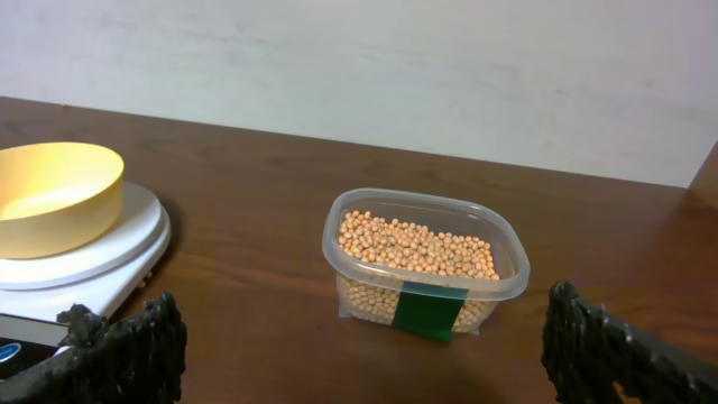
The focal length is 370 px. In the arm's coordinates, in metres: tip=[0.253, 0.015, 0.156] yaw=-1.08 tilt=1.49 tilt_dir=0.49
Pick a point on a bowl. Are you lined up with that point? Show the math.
Bowl: pixel (51, 193)
Going straight down, the gripper lands: below the picture
Error right in the picture ≈ -0.264 m
Error up in the picture ≈ 0.213 m
Picture right, in the arm's axes = (cos(yaw), sin(yaw)) = (cos(-1.08), sin(-1.08)) = (0.471, -0.882)
Picture up, in the arm's axes = (-sin(yaw), cos(yaw)) = (0.882, 0.471)
Move = error right × picture right + error up × picture up = -0.264 × (0.471, -0.882) + 0.213 × (0.882, 0.471) = (0.064, 0.333) m
Goal = tip + move = (0.253, 0.015) + (0.064, 0.333) = (0.317, 0.348) m
Distance to move = √(0.064² + 0.333²) = 0.339 m
Lined up (within 0.02 m)? 0.339 ≥ 0.02, so no
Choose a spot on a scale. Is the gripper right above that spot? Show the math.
Scale: pixel (107, 257)
Going straight down, the gripper lands: below the picture
Error right in the picture ≈ -0.183 m
Error up in the picture ≈ 0.154 m
Picture right, in the arm's axes = (cos(yaw), sin(yaw)) = (cos(-1.08), sin(-1.08)) = (0.471, -0.882)
Picture up, in the arm's axes = (-sin(yaw), cos(yaw)) = (0.882, 0.471)
Move = error right × picture right + error up × picture up = -0.183 × (0.471, -0.882) + 0.154 × (0.882, 0.471) = (0.050, 0.234) m
Goal = tip + move = (0.253, 0.015) + (0.050, 0.234) = (0.303, 0.249) m
Distance to move = √(0.050² + 0.234²) = 0.239 m
Lined up (within 0.02 m)? 0.239 ≥ 0.02, so no
